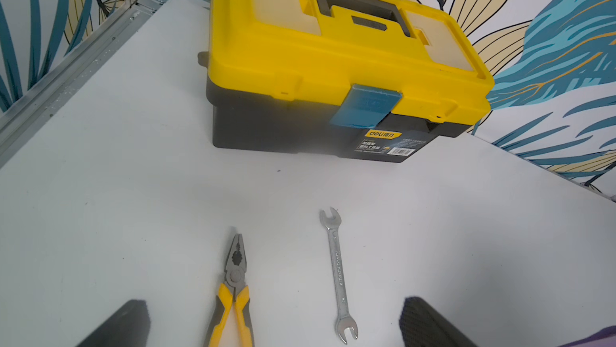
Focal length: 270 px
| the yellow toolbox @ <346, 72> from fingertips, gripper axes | 0.08 m right / 0.04 m up / 0.22 m forward. |
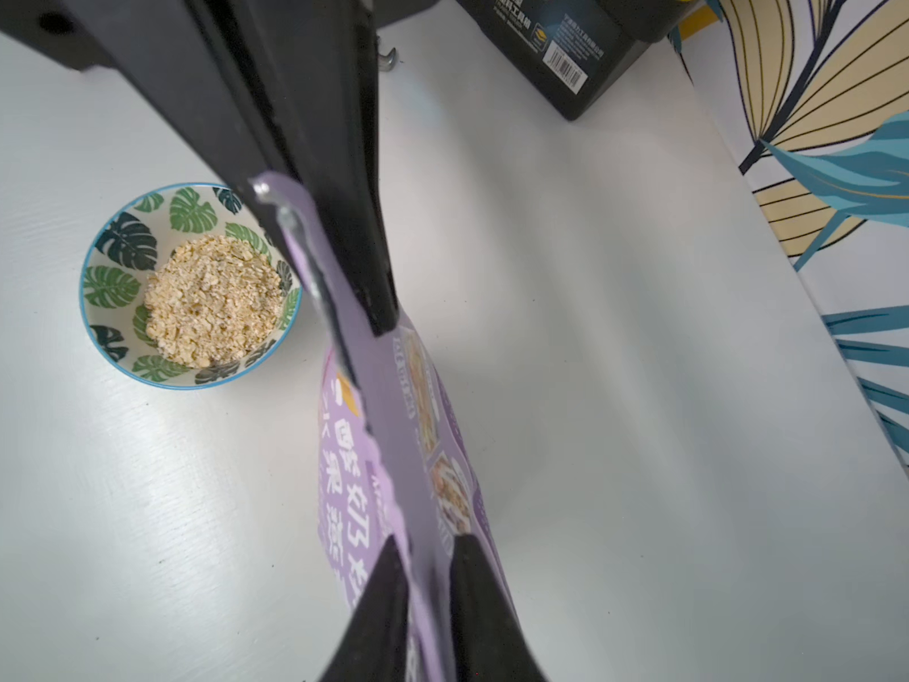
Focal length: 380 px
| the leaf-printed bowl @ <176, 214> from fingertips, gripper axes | 0.17 m left / 0.04 m up / 0.19 m forward. |
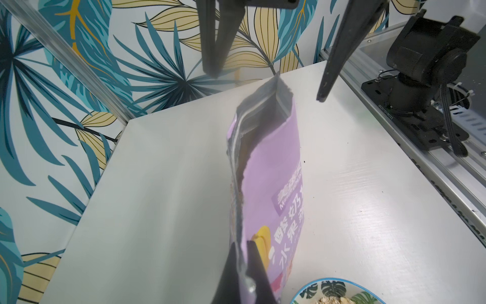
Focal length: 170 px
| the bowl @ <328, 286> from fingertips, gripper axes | 0.10 m right / 0.13 m down / 0.04 m forward. |
